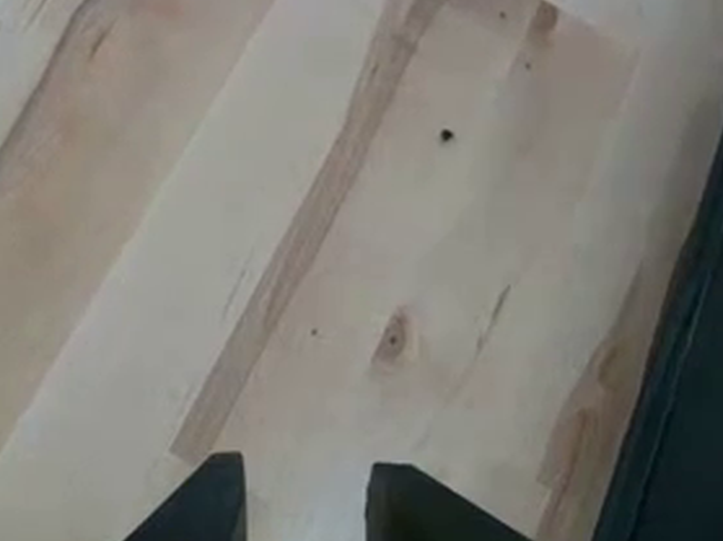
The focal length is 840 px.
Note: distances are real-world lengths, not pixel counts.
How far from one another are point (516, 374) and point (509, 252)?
0.044 meters

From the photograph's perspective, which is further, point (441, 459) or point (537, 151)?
point (537, 151)

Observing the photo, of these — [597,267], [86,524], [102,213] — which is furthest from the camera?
[597,267]

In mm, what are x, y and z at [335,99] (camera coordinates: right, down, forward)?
(-10, -61, 312)

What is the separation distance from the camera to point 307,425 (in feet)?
0.871

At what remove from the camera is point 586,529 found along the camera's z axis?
0.917 feet

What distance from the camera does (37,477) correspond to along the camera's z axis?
23.6 centimetres

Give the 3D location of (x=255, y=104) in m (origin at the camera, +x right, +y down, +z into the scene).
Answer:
(-0.038, -0.058, 0.302)

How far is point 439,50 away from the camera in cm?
33.2

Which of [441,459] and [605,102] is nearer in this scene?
[441,459]

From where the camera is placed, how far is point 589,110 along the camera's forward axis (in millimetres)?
341

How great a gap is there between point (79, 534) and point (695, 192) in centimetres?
25.5

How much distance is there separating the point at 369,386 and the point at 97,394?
88 mm

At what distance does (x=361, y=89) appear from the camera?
31.6 cm

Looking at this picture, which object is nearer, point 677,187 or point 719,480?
point 719,480

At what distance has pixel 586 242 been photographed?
0.319m

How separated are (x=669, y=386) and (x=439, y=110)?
125 mm

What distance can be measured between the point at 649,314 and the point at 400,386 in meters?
0.098

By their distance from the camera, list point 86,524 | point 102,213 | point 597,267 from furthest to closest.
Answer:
point 597,267 > point 102,213 > point 86,524

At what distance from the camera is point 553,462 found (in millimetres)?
285

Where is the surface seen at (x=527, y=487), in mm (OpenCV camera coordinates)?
(53, 71, 279)

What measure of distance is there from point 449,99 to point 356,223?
0.212 feet

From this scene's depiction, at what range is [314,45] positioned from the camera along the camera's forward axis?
1.042ft
